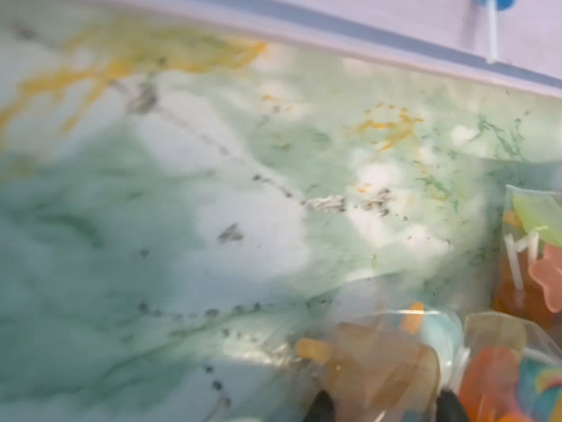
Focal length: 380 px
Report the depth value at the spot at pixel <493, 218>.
12.7 centimetres
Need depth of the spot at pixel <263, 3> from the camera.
8.1 centimetres
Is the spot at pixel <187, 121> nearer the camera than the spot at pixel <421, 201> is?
Yes
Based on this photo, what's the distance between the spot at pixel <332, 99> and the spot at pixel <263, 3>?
2.5 centimetres
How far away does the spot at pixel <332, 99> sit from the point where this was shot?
9.4 centimetres
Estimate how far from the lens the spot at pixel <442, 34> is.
10.4 centimetres
